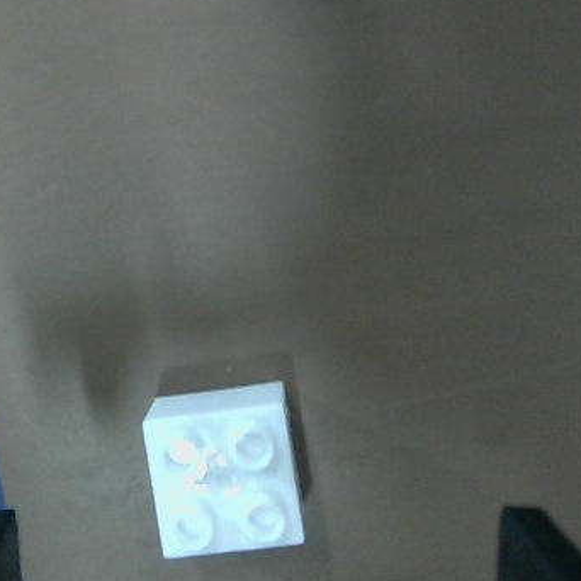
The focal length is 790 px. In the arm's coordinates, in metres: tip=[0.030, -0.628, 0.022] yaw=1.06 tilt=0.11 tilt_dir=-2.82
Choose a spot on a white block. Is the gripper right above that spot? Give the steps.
White block: at (221, 461)
Spot straight below the gripper: (263, 492)
Error right in the picture ≈ -0.009 m
Error up in the picture ≈ 0.006 m
Picture right, in the arm's axes = (cos(yaw), sin(yaw)) = (cos(1.06), sin(1.06)) = (0.489, 0.872)
Picture up, in the arm's axes = (-sin(yaw), cos(yaw)) = (-0.872, 0.489)
Move = error right × picture right + error up × picture up = -0.009 × (0.489, 0.872) + 0.006 × (-0.872, 0.489) = (-0.010, -0.005) m
Goal = tip + move = (0.030, -0.628) + (-0.010, -0.005) = (0.020, -0.633) m
Distance to move = √((-0.010)² + (-0.005)²) = 0.011 m
Lined up (within 0.02 m)? 0.011 < 0.02, so yes
